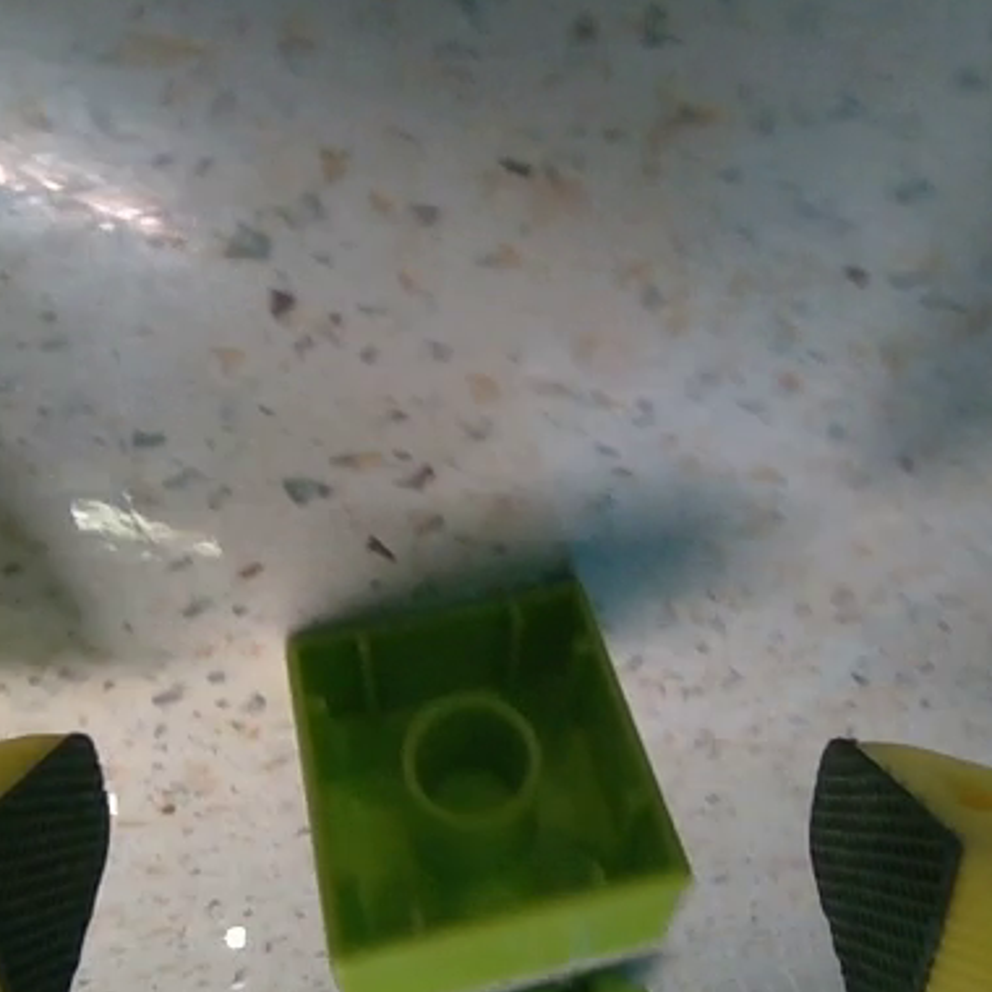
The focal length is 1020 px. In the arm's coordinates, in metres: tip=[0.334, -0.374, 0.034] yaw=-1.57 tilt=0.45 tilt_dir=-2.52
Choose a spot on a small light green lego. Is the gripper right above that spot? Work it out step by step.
Small light green lego: pixel (484, 794)
Going straight down, the gripper lands at: (457, 786)
Gap right in the picture ~ 0.003 m
Gap up in the picture ~ -0.009 m
Picture right, in the arm's axes = (cos(yaw), sin(yaw)) = (cos(-1.57), sin(-1.57)) = (0.001, -1.000)
Picture up, in the arm's axes = (-sin(yaw), cos(yaw)) = (1.000, 0.001)
Move = gap right * picture right + gap up * picture up = 0.003 * (0.001, -1.000) + (-0.009) * (1.000, 0.001) = (-0.009, -0.003) m
Target = tip + move = (0.334, -0.374) + (-0.009, -0.003) = (0.325, -0.377) m
Length of the move = sqrt((-0.009)**2 + (-0.003)**2) = 0.009 m
Lined up (within 0.02 m)? 0.009 < 0.02, so yes
